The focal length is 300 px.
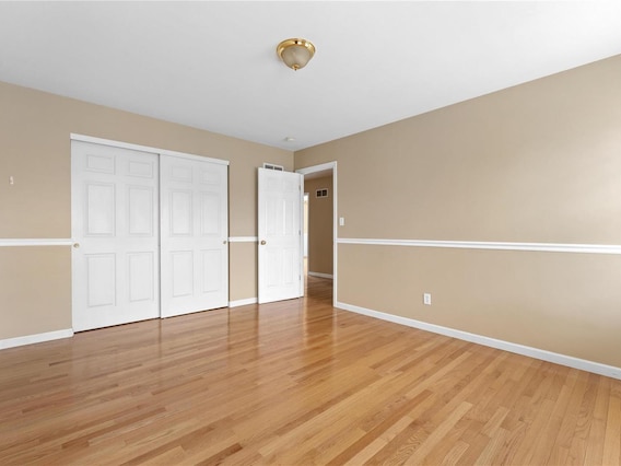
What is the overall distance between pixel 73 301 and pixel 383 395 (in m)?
3.19

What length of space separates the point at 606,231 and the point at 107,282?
4.72 metres

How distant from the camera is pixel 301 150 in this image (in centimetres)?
502

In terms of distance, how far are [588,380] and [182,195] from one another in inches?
173

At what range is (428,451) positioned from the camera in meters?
1.56

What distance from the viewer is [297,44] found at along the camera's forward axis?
2.14 meters

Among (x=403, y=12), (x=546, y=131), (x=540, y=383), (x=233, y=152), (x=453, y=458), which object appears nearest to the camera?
(x=453, y=458)

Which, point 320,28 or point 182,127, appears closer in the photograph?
point 320,28

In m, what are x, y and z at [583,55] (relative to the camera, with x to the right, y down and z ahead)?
(2.10, -1.38, 2.43)

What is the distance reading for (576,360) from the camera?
2.57 metres

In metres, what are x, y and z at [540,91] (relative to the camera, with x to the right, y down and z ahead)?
(2.02, -1.25, 2.75)

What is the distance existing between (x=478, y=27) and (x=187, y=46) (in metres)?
2.05

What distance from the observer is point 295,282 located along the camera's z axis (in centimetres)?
498

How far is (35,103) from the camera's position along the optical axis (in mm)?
2807

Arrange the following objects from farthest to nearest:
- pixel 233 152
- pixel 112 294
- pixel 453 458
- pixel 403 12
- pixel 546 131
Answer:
pixel 233 152
pixel 112 294
pixel 546 131
pixel 403 12
pixel 453 458

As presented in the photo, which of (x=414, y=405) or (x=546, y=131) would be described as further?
(x=546, y=131)

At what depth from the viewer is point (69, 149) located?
299cm

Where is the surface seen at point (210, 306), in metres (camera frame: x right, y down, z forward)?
(-1.41, 1.03, 4.11)

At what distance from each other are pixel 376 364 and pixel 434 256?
148 centimetres

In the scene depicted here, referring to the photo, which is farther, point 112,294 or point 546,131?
point 112,294

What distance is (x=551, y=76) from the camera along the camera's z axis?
2697mm

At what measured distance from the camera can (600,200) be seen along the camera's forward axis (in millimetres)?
2479

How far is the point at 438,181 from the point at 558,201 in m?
1.05
